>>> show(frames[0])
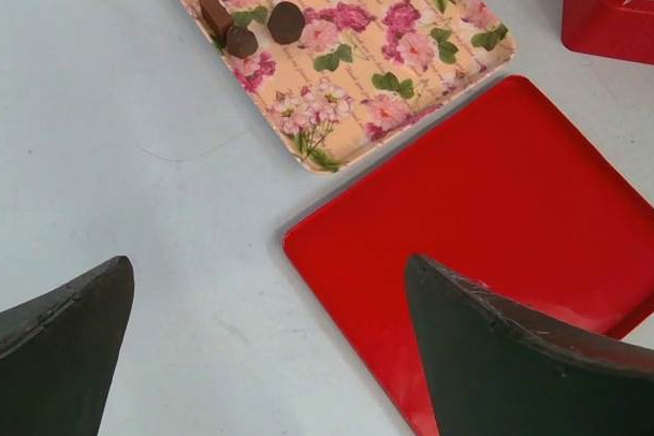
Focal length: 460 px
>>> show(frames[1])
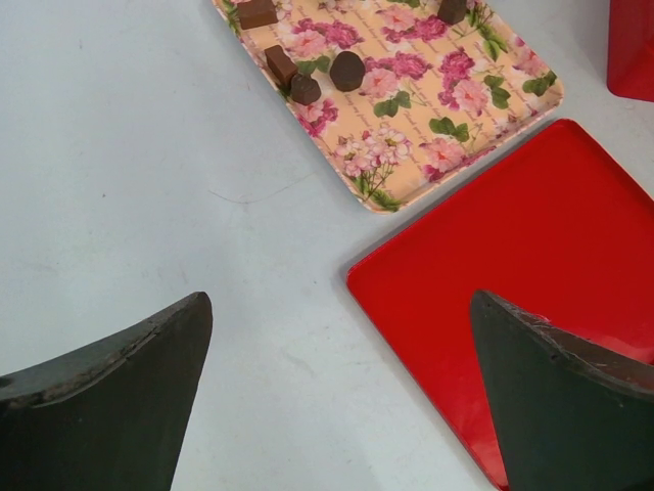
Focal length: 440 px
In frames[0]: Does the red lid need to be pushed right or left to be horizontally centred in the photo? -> Left
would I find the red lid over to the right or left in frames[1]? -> Right
